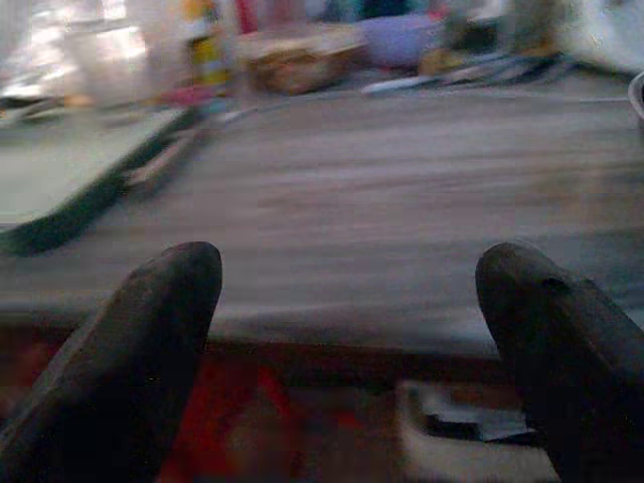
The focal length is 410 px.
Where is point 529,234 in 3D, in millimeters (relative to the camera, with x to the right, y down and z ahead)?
(126, -3, 254)

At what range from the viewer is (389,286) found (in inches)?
8.80

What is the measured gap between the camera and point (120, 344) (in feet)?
0.20

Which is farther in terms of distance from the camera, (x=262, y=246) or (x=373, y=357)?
(x=262, y=246)

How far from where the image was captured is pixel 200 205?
31.7 centimetres

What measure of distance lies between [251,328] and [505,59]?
56.3 centimetres

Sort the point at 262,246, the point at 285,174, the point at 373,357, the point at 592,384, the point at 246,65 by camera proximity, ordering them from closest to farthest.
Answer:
1. the point at 592,384
2. the point at 373,357
3. the point at 262,246
4. the point at 285,174
5. the point at 246,65

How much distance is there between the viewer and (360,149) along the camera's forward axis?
382mm

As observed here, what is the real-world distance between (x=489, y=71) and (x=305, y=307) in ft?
1.55

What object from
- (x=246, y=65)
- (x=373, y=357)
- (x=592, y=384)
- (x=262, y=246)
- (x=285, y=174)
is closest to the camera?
(x=592, y=384)

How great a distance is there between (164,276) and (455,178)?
0.28m

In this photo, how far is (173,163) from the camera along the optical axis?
0.39 meters

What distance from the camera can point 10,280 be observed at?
25.3 centimetres

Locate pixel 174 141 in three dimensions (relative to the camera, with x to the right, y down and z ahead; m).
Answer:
(-0.161, -0.104, 0.431)

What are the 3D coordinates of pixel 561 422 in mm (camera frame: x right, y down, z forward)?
(40, 31, 69)

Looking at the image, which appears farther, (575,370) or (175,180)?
(175,180)

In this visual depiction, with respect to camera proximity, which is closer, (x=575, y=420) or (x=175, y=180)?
(x=575, y=420)

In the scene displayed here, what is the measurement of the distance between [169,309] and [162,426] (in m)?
0.02

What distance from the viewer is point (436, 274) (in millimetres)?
229

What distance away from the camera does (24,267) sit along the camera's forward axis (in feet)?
0.86

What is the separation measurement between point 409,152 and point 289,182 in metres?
0.11

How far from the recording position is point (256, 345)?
20.3 cm

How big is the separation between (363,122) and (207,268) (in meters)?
0.38
